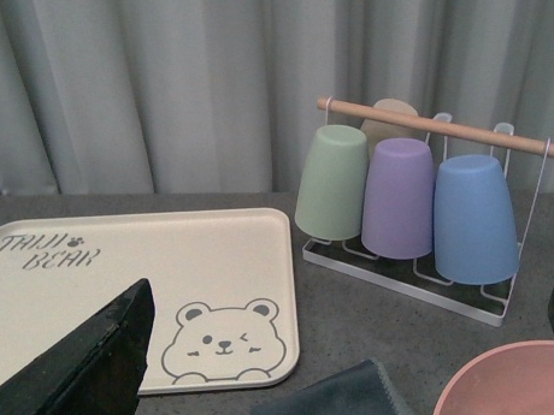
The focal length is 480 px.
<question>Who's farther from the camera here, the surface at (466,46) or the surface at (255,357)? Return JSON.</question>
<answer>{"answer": "surface at (466,46)"}</answer>
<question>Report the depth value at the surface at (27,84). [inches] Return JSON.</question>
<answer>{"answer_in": 25.1}</answer>
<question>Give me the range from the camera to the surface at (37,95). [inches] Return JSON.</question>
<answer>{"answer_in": 25.3}</answer>
